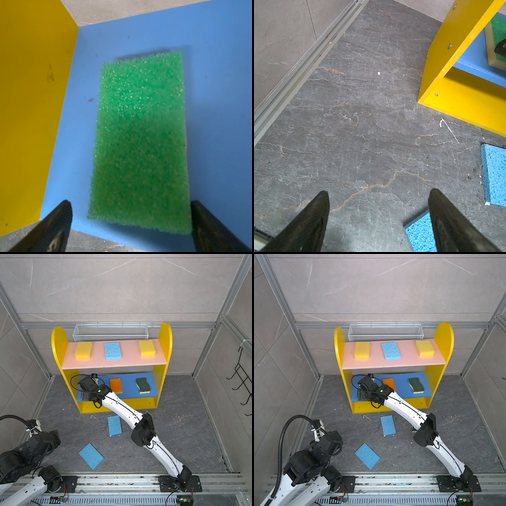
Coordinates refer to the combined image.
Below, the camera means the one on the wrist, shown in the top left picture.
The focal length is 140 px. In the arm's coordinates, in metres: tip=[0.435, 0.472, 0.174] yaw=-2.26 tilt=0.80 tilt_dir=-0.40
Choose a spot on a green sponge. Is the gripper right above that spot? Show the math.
Green sponge: pixel (141, 142)
Going straight down, the gripper lands at: (129, 207)
Error right in the image ≈ 0.010 m
Error up in the image ≈ 0.040 m
Image right, in the arm's axes = (cos(yaw), sin(yaw)) = (cos(-2.26), sin(-2.26)) = (-0.636, -0.772)
Image up, in the arm's axes = (-sin(yaw), cos(yaw)) = (0.772, -0.636)
Move = error right × image right + error up × image up = 0.010 × (-0.636, -0.772) + 0.040 × (0.772, -0.636) = (0.025, -0.033) m
Target = tip + move = (0.435, 0.472) + (0.025, -0.033) = (0.460, 0.439) m
Length of the move = √(0.025² + (-0.033)²) = 0.041 m
Lined up (within 0.02 m)? 0.041 ≥ 0.02, so no
